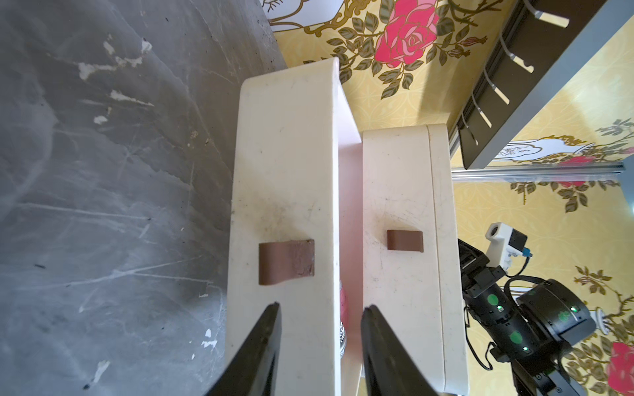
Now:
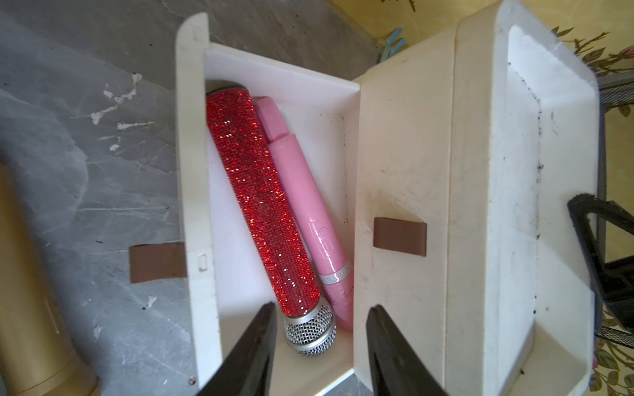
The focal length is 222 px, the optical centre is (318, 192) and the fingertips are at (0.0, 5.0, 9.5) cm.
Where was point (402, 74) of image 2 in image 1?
[397, 142]
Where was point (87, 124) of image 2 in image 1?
[70, 74]
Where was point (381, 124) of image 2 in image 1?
[383, 168]
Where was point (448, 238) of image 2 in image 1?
[436, 238]
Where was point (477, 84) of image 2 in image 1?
[443, 159]
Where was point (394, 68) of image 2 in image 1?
[391, 137]
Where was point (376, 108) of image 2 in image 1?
[378, 157]
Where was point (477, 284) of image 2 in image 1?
[454, 261]
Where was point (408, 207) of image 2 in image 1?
[409, 222]
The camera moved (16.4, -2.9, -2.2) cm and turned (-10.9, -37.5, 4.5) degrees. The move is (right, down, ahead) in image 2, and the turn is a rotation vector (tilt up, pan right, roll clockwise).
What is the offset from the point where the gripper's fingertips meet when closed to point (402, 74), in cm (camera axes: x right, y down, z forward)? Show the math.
Same point in image 1: (397, 142)
Lens distortion: small
Without the rotation = (397, 142) rotated by (10.9, 37.5, -4.5) degrees = (677, 12)
Disparity in x = 677 - 402 = 275 px
Pixels from centre = 677 - 318 = 359 px
Depth = (focal length × move right - pixels from centre × move ahead) / disparity = (222 × 16.4 - 359 × (-2.2)) / 275 = (3640.8 - (-789.8)) / 275 = 4430.6 / 275 = 16.1 cm
Right of the camera ≈ 6.1 cm
Down from the camera ≈ -8.0 cm
Offset = (right, down, depth) - fingertips = (6.1, -8.0, 16.1) - (0.0, 5.0, 9.5) = (6.1, -13.0, 6.6) cm
If I closed now, would that point be between the fingertips? no
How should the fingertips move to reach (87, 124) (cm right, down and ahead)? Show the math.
Same point in image 1: (70, 74)
Lens distortion: small
Without the rotation = (70, 74) rotated by (10.9, 37.5, -4.5) degrees = (261, 78)
Disparity in x = 261 - 87 = 174 px
Pixels from centre = 261 - 318 = -57 px
Depth = (focal length × move right - pixels from centre × move ahead) / disparity = (222 × 16.4 - (-57) × (-2.2)) / 174 = (3640.8 - 125.4) / 174 = 3515.4 / 174 = 20.2 cm
Right of the camera ≈ -21.2 cm
Down from the camera ≈ -5.8 cm
Offset = (right, down, depth) - fingertips = (-21.2, -5.8, 20.2) - (0.0, 5.0, 9.5) = (-21.2, -10.8, 10.7) cm
If I closed now, would that point be between the fingertips? no
